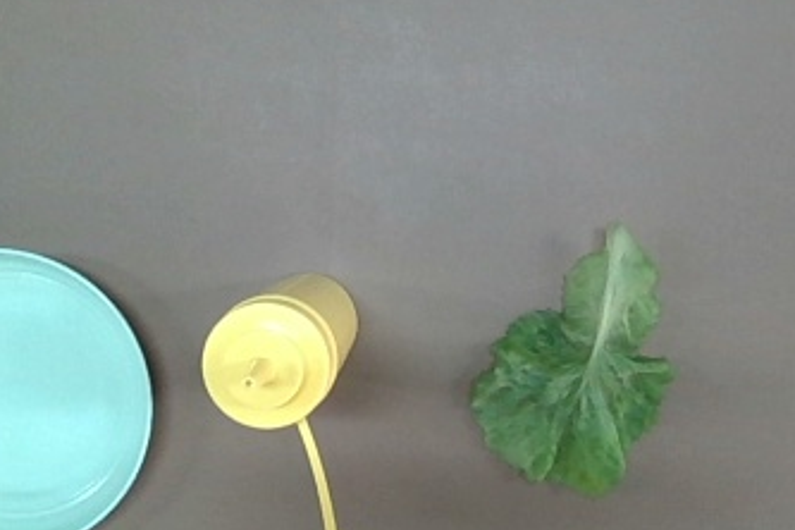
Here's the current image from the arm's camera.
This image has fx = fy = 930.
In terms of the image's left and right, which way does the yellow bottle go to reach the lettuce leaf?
right

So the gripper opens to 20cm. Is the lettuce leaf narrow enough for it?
Yes.

